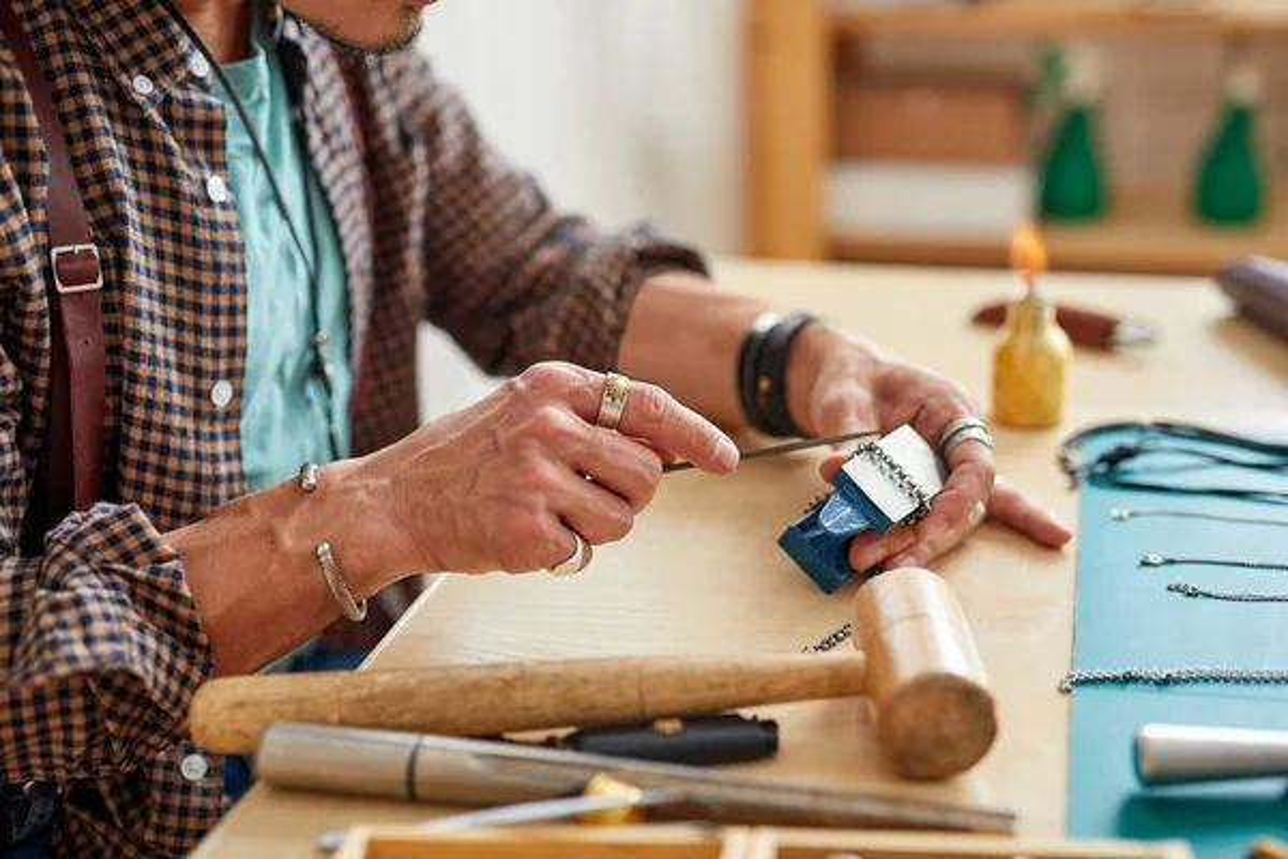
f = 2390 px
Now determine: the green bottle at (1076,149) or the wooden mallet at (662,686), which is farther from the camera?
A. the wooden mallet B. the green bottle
B. the green bottle
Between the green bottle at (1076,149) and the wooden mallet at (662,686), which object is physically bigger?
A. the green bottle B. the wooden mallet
B. the wooden mallet
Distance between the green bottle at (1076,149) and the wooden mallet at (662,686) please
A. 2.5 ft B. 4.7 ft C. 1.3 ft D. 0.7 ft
B. 4.7 ft
